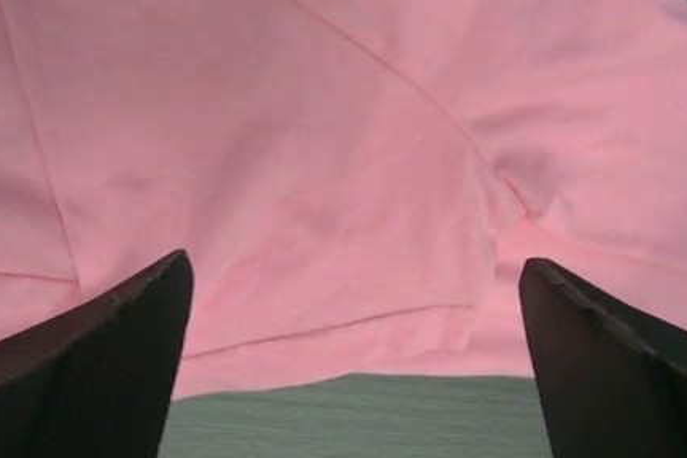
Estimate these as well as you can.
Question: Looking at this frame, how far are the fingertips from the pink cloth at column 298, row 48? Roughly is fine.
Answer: about 103 mm

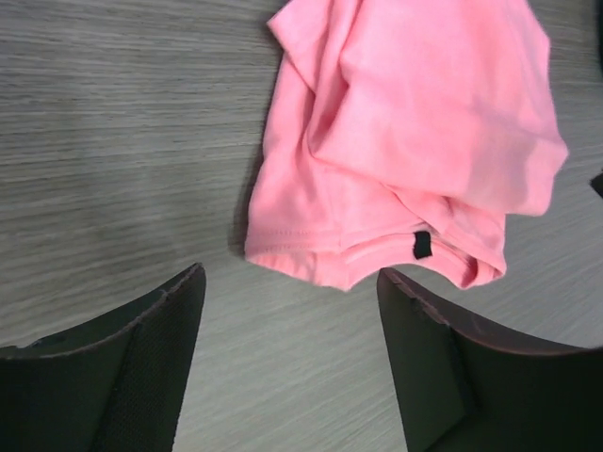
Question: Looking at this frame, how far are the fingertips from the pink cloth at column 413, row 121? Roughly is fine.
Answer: about 128 mm

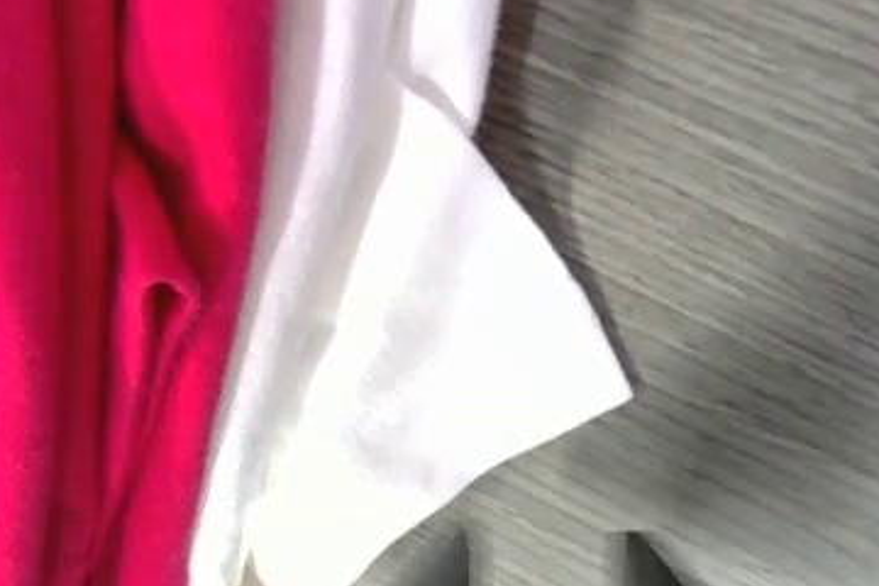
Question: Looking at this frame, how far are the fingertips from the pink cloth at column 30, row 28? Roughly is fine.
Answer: about 97 mm

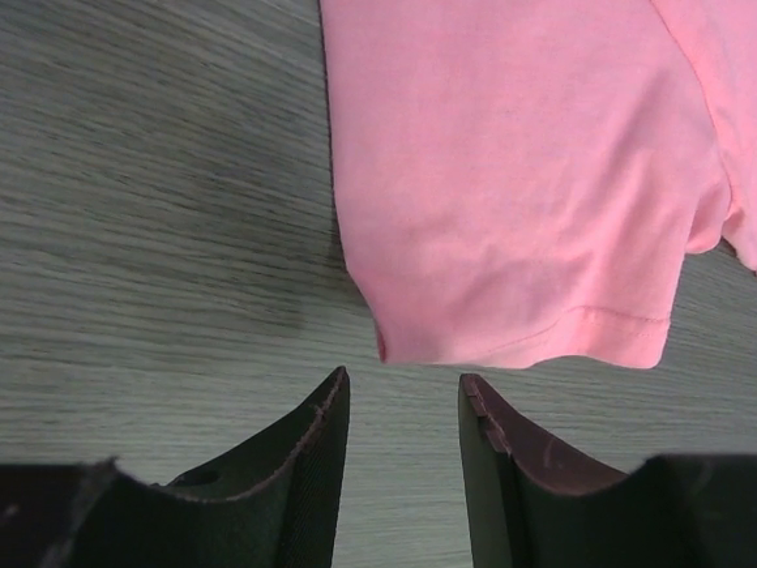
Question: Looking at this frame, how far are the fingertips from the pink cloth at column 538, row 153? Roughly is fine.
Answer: about 86 mm

